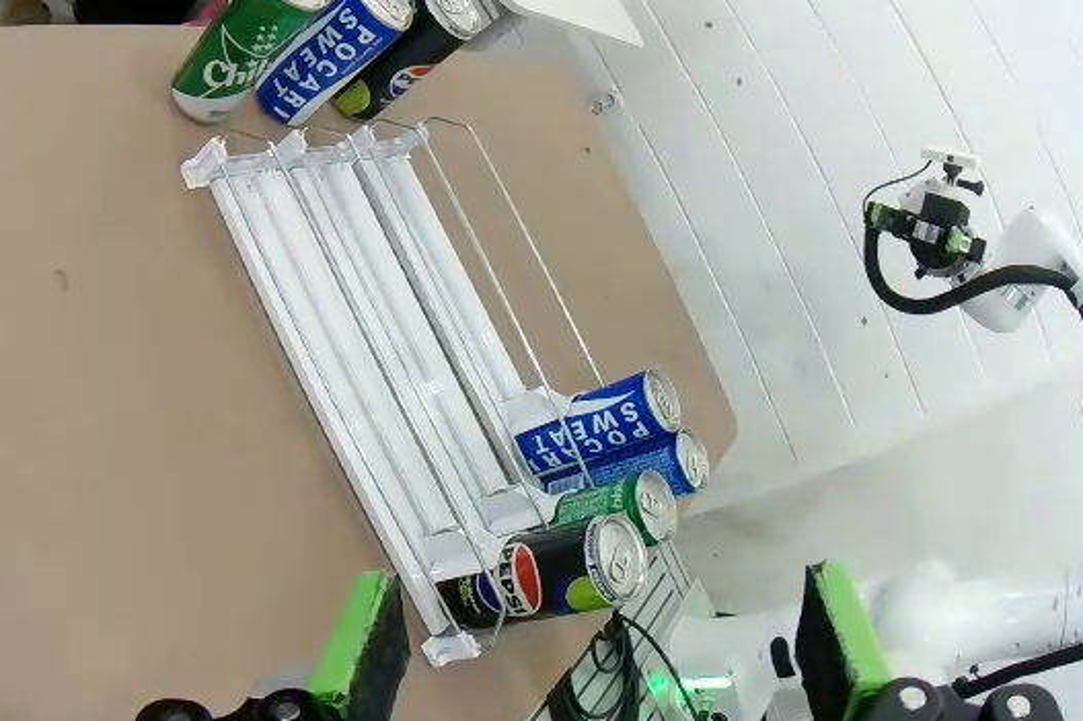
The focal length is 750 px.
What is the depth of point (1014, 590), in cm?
66.1
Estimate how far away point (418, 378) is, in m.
0.554
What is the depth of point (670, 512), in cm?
49.3
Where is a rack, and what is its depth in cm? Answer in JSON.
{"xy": [422, 401], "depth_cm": 55.0}
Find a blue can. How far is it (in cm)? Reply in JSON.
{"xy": [631, 411], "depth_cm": 54.3}
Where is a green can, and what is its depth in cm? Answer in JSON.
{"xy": [642, 498], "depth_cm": 47.6}
